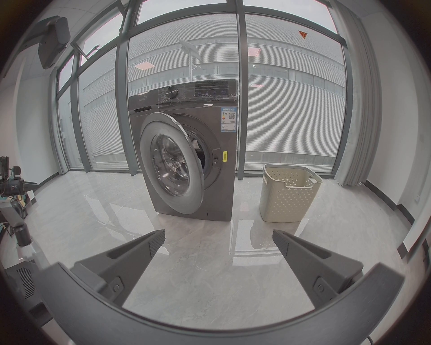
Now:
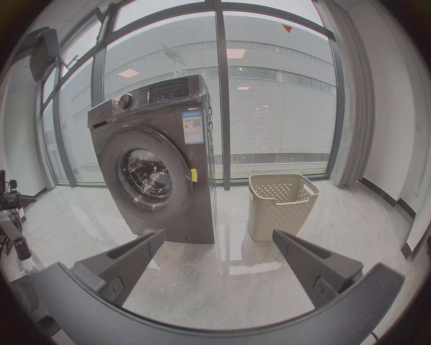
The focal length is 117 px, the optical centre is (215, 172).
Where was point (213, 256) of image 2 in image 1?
[229, 232]
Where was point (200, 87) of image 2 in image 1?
[237, 89]
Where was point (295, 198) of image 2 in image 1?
[302, 184]
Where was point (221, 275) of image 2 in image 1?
[237, 247]
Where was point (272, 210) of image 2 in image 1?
[282, 192]
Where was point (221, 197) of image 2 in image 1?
[234, 185]
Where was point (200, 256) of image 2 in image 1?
[218, 231]
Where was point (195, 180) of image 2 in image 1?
[225, 160]
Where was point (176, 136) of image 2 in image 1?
[213, 125]
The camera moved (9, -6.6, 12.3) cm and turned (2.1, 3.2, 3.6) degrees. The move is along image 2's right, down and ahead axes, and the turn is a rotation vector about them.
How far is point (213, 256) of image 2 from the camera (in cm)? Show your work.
Same point in image 1: (229, 232)
Lens distortion: too large to triangulate
Estimated depth: about 57.0 cm
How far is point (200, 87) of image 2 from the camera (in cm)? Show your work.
Same point in image 1: (237, 89)
Lens distortion: too large to triangulate
Estimated depth: about 31.9 cm
